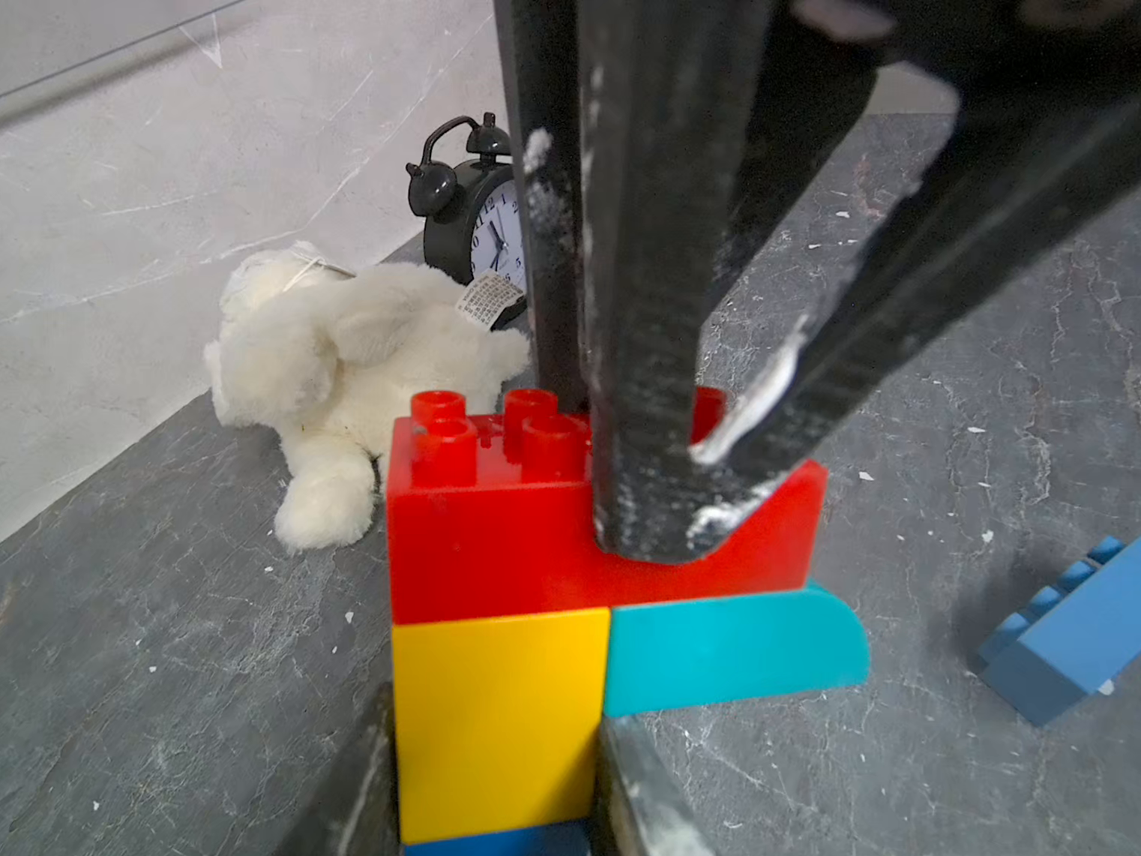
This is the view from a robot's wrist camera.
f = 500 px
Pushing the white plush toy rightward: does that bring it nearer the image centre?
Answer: yes
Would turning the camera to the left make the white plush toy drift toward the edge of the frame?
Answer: no
